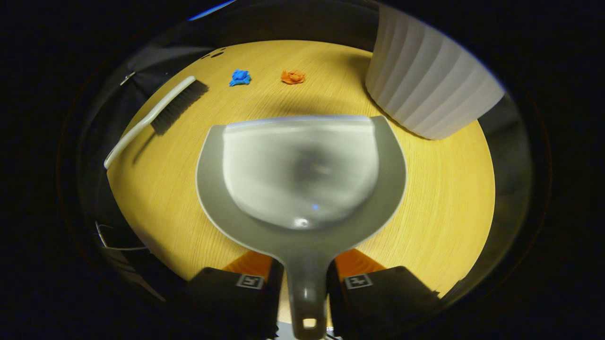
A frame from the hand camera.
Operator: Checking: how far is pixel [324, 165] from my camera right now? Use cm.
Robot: 16.8 cm
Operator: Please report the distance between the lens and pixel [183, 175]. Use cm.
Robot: 16.8 cm
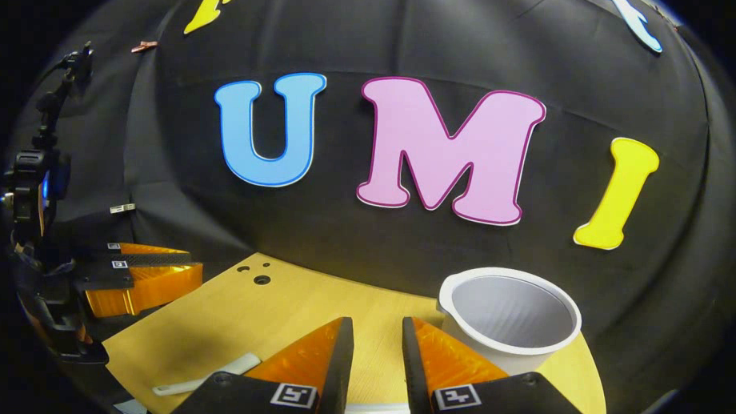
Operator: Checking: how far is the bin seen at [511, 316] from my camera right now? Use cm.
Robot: 38.9 cm
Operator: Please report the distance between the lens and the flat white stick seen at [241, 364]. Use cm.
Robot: 34.1 cm
